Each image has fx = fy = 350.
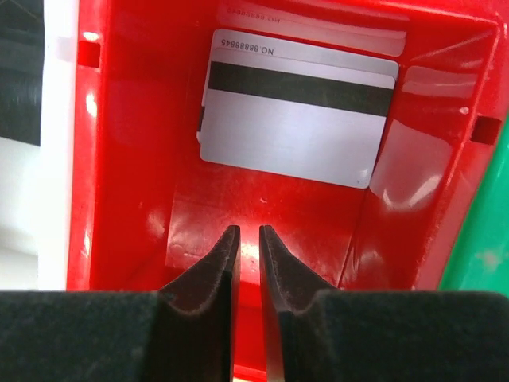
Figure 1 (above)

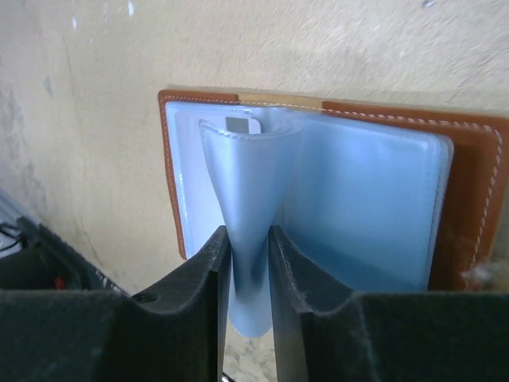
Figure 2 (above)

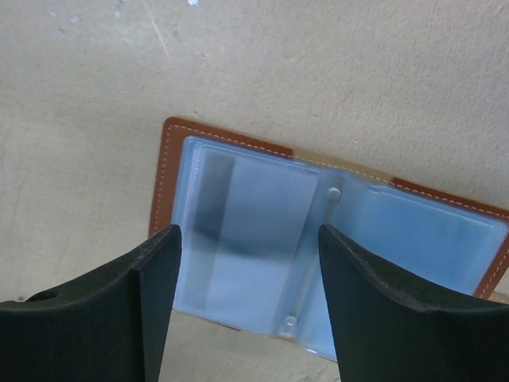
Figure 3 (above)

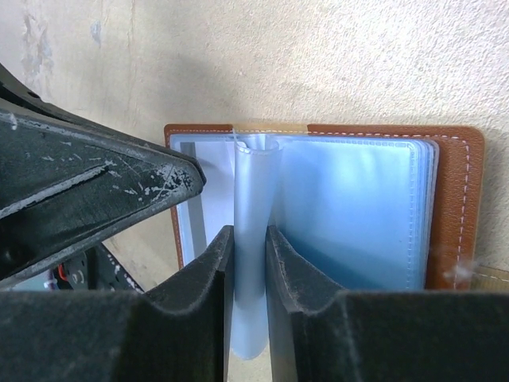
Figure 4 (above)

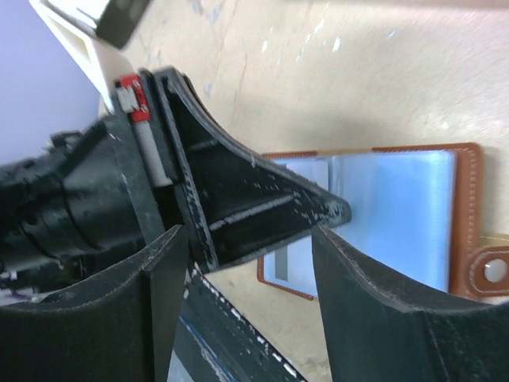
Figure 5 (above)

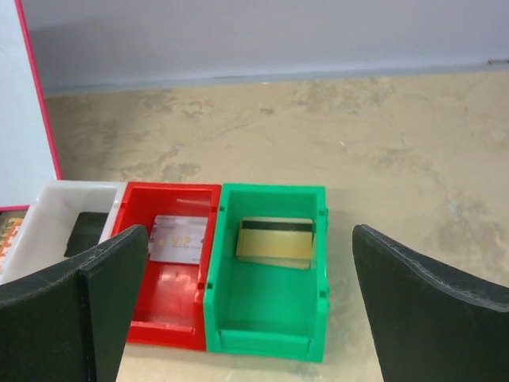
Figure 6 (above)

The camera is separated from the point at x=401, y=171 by forty-eight centimetres.
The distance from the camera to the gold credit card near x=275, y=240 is forty-three centimetres.
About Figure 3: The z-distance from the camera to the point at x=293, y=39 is fourteen centimetres.
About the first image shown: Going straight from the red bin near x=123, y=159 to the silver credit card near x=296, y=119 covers eight centimetres.
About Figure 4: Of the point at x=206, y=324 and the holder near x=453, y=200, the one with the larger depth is the holder near x=453, y=200.
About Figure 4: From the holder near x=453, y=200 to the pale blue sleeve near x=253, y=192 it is seven centimetres.
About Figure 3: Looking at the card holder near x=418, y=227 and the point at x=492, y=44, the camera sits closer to the point at x=492, y=44.
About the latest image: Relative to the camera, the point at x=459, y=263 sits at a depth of forty-one centimetres.
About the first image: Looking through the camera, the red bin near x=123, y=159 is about twelve centimetres away.
